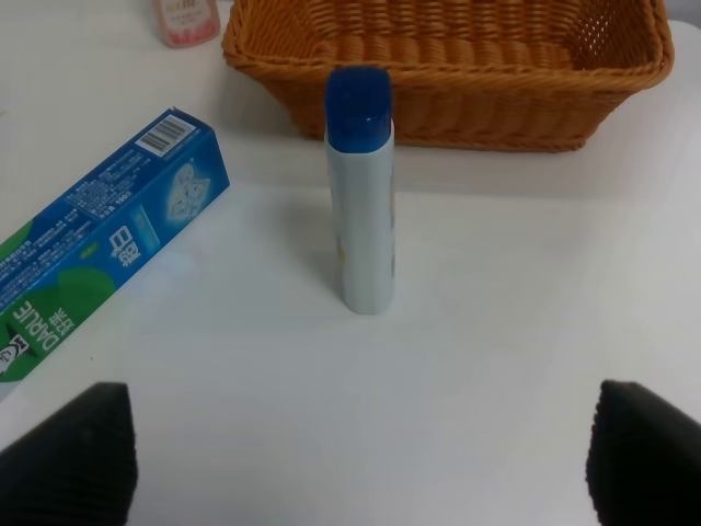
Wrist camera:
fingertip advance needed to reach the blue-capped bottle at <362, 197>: 221 mm
